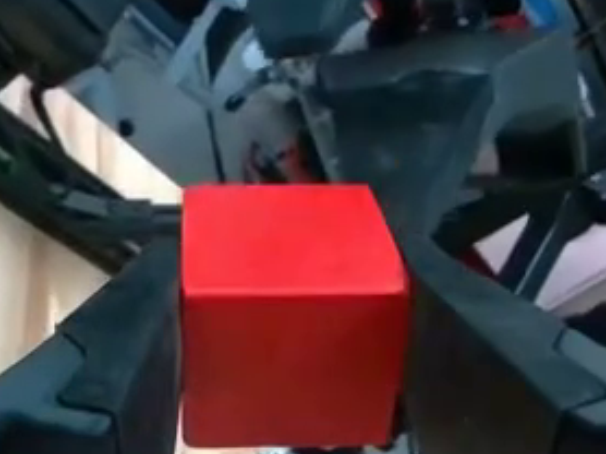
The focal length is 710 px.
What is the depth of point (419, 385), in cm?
9.0
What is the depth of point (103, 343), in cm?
7.1
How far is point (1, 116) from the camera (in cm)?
49.6
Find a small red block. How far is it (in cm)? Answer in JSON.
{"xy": [293, 308], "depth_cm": 9.1}
